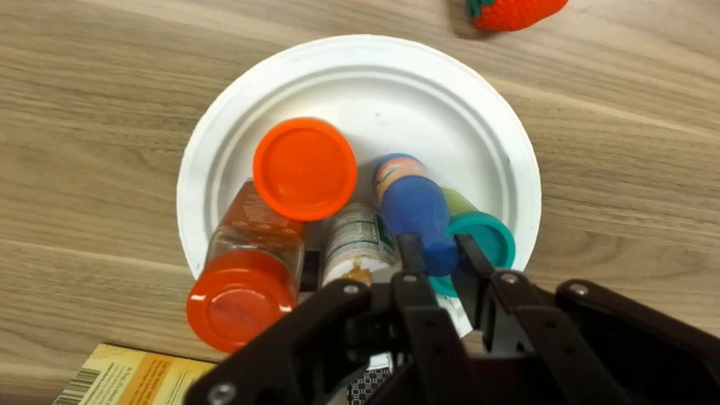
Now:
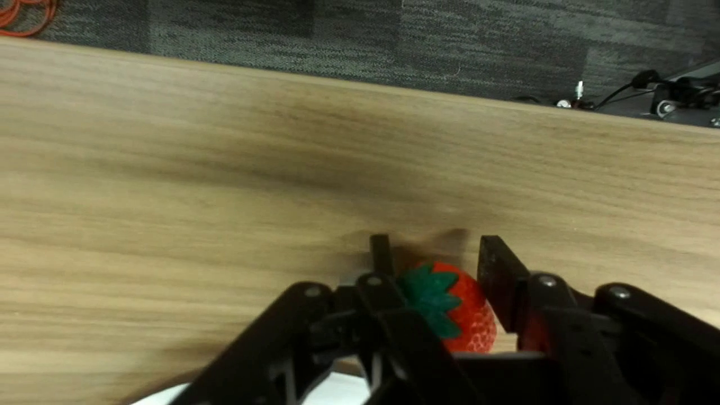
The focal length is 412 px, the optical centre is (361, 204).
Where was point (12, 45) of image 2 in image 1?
out of view
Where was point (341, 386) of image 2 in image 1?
[442, 65]
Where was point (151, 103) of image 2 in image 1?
out of view
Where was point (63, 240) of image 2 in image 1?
out of view
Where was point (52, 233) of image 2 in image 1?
out of view
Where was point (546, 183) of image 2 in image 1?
out of view
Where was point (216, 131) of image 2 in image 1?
out of view
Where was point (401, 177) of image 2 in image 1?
out of view
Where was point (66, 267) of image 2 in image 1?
out of view
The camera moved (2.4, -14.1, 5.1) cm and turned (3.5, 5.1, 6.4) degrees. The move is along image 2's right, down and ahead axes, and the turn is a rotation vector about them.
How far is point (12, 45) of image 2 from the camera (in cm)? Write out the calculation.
In image 1: out of view, so can't triangulate
Depth ≈ 13.5 cm
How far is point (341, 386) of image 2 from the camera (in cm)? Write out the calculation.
In image 1: (442, 65)
Lens distortion: small
Corrected for the turn = (442, 65) rotated by (-3.5, -5.1, -6.4) degrees = (389, 88)
Disparity in y = 88 - 386 = -298 px
Pixels from centre = 88 - 204 = -116 px
Depth = (focal length * move down - pixels from centre * move ahead) / disparity = (412 * (-14.1) - (-116) * 5.1) / (-298) = (-5809.2 - (-591.6)) / (-298) = -5217.6 / (-298) = 17.5 cm
